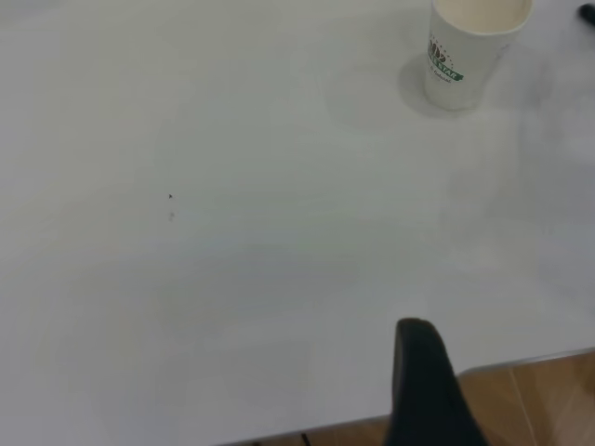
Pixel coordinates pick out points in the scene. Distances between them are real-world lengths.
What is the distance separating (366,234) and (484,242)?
10.7cm

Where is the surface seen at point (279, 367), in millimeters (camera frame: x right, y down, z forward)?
(-20, 114, 470)

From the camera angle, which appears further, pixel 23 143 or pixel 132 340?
pixel 23 143

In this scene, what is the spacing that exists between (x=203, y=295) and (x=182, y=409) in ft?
0.31

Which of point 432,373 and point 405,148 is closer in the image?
point 432,373

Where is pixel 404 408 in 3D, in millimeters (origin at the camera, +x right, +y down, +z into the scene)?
(16, 28, 90)

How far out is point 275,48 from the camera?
62.8 centimetres

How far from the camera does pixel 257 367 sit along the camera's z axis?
47.0 centimetres

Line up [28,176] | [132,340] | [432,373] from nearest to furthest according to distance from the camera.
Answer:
1. [432,373]
2. [132,340]
3. [28,176]

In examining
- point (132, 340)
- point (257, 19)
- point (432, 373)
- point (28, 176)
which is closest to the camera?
point (432, 373)

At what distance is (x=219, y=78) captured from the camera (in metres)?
0.61

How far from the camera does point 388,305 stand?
49.3 centimetres

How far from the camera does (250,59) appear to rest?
0.62 meters

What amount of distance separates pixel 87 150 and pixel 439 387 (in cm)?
54.0

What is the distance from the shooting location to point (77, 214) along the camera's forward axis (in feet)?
1.76

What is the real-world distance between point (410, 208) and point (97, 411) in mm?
321

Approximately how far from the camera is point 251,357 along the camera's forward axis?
47.4cm

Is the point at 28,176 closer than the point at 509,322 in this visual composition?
No

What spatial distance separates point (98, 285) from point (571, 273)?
1.363 feet

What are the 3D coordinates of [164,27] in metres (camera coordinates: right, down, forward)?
(-0.157, -0.227, 0.644)

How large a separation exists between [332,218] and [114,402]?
243 millimetres

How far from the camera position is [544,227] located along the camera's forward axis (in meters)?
0.53

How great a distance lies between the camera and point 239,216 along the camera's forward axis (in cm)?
53.4
